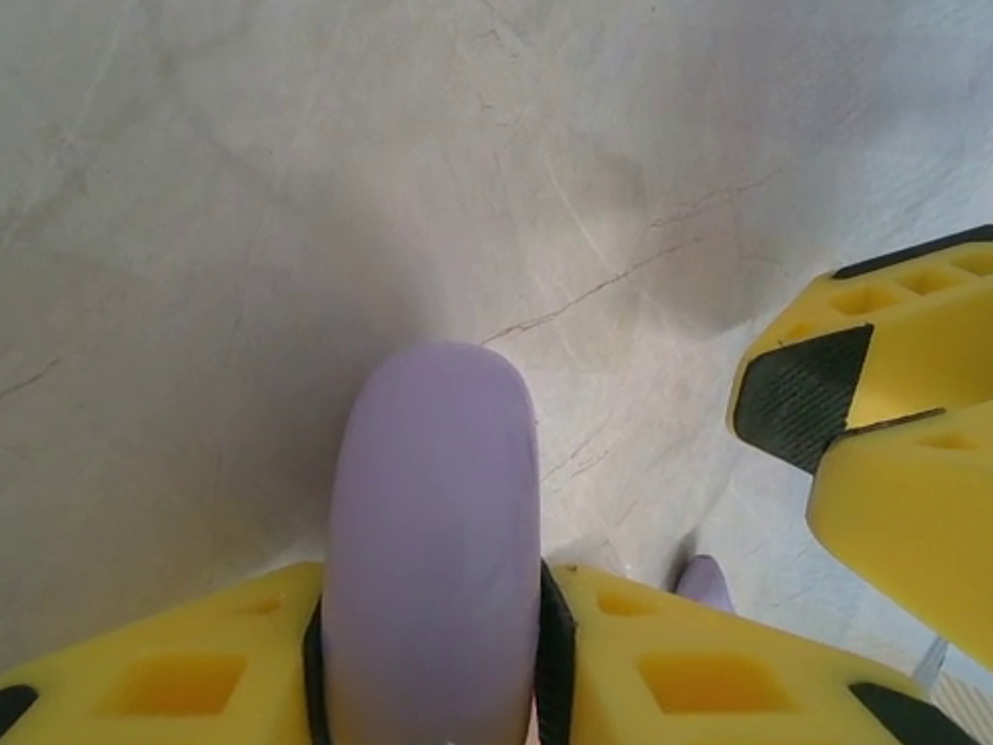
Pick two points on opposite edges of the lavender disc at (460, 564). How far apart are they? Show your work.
Physical size ≈ 1.9 cm
Edge pixels: (327, 564), (539, 564)
Size in the image = 539 - 327 = 212 px
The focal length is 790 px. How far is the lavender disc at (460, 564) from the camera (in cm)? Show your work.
Depth = focal length × physical size / size in the image = 790 × 1.9 / 212 = 7.1 cm
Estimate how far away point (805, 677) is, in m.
0.06
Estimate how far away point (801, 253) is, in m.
0.20
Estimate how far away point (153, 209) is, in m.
0.08
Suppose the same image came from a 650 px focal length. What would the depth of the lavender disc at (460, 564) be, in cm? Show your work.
Depth = focal length × physical size / size in the image = 650 × 1.9 / 212 = 5.8 cm
